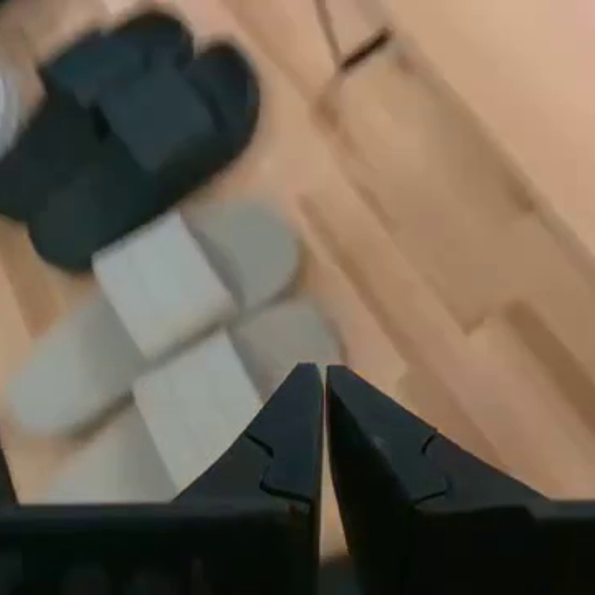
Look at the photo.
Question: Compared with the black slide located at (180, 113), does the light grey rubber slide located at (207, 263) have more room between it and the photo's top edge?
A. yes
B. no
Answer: A.

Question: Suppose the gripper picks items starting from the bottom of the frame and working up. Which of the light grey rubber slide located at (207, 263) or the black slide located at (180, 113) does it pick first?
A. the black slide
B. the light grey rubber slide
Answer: B.

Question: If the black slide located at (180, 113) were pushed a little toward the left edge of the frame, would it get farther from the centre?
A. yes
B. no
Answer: A.

